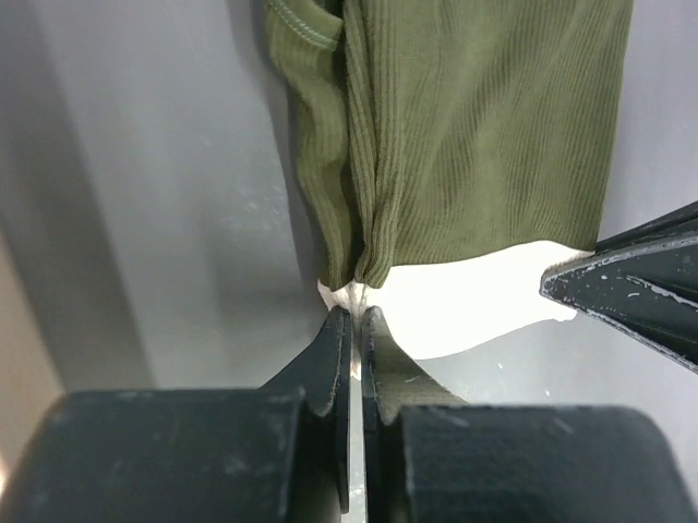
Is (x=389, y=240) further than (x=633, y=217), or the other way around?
(x=633, y=217)

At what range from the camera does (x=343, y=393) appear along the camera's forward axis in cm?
7.9

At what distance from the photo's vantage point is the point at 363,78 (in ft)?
0.399

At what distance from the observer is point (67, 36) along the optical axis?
3.97 inches

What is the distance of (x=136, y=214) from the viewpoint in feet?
0.382

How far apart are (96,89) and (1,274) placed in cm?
5.1

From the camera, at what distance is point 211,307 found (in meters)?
0.132

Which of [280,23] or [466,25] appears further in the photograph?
[466,25]

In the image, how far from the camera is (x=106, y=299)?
0.387 ft

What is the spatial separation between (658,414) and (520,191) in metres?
0.240

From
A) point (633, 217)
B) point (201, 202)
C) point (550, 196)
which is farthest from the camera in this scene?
point (633, 217)

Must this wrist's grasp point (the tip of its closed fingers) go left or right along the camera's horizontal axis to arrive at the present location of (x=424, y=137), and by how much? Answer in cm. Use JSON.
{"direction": "right", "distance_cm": 2.2}

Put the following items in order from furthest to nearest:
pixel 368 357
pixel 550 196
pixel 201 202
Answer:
pixel 550 196 > pixel 201 202 > pixel 368 357

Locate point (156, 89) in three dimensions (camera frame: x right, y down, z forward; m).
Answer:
(-0.052, -0.046, 0.112)

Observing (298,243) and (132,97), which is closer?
(132,97)

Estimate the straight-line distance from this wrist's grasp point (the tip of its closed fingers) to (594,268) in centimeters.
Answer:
10.4

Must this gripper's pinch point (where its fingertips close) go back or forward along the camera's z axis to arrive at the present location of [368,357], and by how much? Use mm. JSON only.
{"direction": "back", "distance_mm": 48}

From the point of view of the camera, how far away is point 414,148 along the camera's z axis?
0.449ft

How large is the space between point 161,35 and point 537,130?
5.34 inches

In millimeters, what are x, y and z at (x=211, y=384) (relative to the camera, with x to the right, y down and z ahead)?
(-47, 40, 138)

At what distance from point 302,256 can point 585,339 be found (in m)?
0.176

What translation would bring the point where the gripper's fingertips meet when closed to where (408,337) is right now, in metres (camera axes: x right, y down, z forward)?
(0.020, 0.010, 0.015)

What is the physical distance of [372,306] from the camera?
5.60 inches

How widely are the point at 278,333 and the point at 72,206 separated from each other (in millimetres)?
71

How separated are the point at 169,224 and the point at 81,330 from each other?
0.038m

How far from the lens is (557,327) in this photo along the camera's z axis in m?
0.218

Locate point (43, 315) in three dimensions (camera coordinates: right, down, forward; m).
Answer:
(-0.083, 0.014, 0.112)
